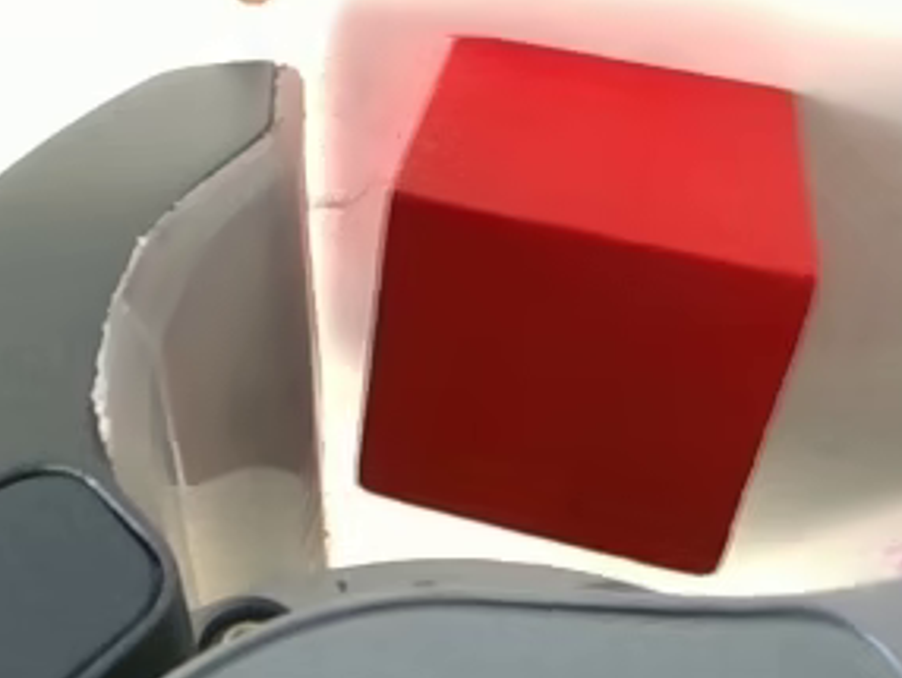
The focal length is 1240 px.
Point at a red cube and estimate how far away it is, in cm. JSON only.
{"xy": [597, 282], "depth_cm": 11.7}
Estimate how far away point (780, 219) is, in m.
0.119
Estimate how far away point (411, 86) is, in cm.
15.6
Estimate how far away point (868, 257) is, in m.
0.150
